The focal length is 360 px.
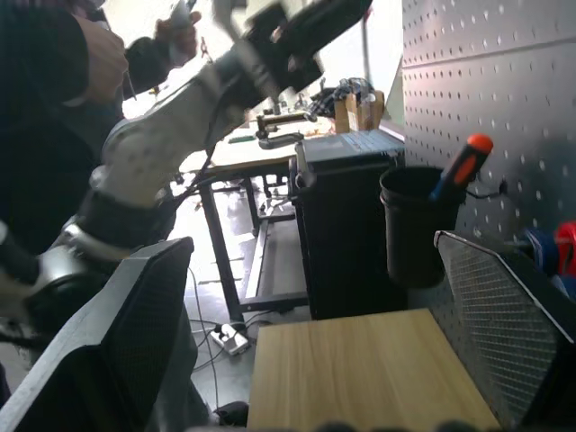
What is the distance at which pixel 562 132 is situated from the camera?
0.241 meters

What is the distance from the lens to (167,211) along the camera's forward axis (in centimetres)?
30.9

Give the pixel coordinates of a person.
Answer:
(54, 118)

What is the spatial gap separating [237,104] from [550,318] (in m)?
0.240

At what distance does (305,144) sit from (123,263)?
96.3 cm

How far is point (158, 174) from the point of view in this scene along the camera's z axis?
28.3cm

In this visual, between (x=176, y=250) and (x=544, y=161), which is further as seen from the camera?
(x=544, y=161)

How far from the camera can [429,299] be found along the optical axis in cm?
58.7

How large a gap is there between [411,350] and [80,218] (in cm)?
45.8

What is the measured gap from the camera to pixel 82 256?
28.9 cm

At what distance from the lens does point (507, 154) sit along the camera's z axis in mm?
308

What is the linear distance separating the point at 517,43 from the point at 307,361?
17.93 inches

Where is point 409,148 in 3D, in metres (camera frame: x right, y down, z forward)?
(0.208, -0.114, 0.586)

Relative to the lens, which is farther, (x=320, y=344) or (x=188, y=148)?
(x=320, y=344)

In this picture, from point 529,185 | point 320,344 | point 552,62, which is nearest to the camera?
point 552,62

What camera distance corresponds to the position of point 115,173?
27.6cm

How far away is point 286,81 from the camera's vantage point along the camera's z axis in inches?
10.28

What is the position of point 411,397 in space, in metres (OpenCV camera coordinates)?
(0.159, 0.223, 0.435)
